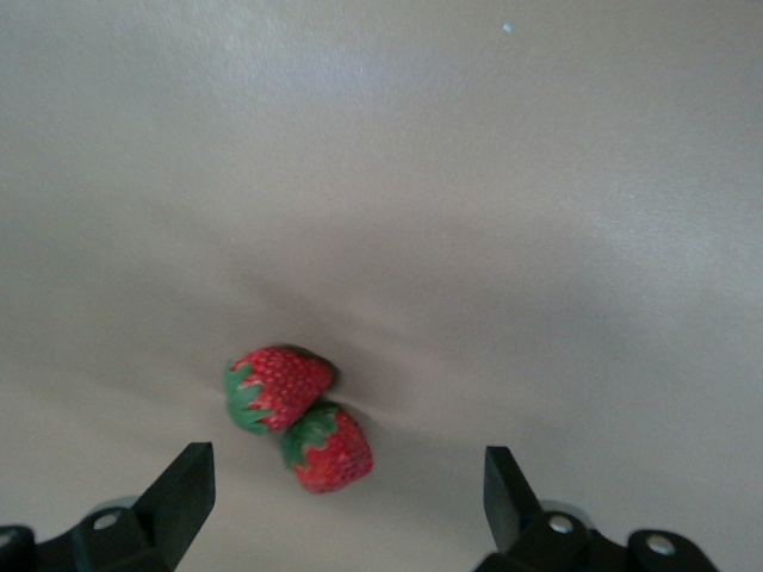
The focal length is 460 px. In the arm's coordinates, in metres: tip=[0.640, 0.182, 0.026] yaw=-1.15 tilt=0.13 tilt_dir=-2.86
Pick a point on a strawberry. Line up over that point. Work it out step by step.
Strawberry: pixel (324, 447)
Where the gripper would land: (356, 435)
Error right in the image ≈ -0.012 m
Error up in the image ≈ -0.001 m
Image right, in the arm's axes = (cos(yaw), sin(yaw)) = (cos(-1.15), sin(-1.15)) = (0.408, -0.913)
Image up, in the arm's axes = (-sin(yaw), cos(yaw)) = (0.913, 0.408)
Move = error right × image right + error up × image up = -0.012 × (0.408, -0.913) + (-0.001) × (0.913, 0.408) = (-0.006, 0.011) m
Goal = tip + move = (0.640, 0.182) + (-0.006, 0.011) = (0.634, 0.193) m
Length of the move = √((-0.006)² + 0.011²) = 0.013 m
Already lined up (within 0.02 m)? 0.013 < 0.02, so yes
